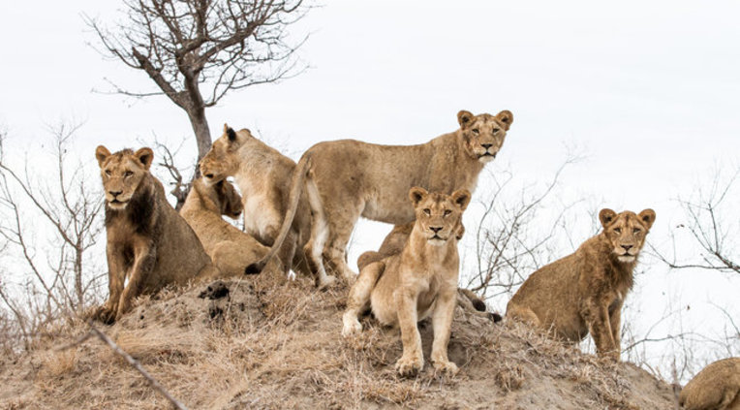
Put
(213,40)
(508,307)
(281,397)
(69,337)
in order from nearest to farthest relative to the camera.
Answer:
1. (281,397)
2. (69,337)
3. (508,307)
4. (213,40)

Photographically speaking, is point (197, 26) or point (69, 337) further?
point (197, 26)

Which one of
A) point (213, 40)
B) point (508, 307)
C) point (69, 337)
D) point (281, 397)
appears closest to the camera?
point (281, 397)

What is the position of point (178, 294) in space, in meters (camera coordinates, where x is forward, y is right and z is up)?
(16.91, -1.80, -0.84)

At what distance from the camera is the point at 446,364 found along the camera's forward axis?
13.2 m

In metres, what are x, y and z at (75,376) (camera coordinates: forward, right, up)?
(14.74, -2.42, -1.41)

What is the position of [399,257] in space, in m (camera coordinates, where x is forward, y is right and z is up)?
(14.28, 0.24, -0.42)

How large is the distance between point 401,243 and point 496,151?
1674 mm

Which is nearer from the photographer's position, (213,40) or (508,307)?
(508,307)

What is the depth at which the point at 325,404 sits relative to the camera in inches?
505

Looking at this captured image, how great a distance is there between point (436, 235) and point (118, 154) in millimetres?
4436

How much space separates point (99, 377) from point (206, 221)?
5983 mm

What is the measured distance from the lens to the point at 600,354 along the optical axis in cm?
1659

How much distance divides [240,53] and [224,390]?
15929 millimetres

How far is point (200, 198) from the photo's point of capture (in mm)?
20828

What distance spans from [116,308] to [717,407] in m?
5.49

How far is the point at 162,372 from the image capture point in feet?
47.2

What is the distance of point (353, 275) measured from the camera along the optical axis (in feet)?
60.3

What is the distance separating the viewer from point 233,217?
73.8 ft

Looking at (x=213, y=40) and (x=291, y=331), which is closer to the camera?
(x=291, y=331)

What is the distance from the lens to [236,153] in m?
20.9

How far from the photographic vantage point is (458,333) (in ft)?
48.2

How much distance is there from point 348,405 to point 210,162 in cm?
838
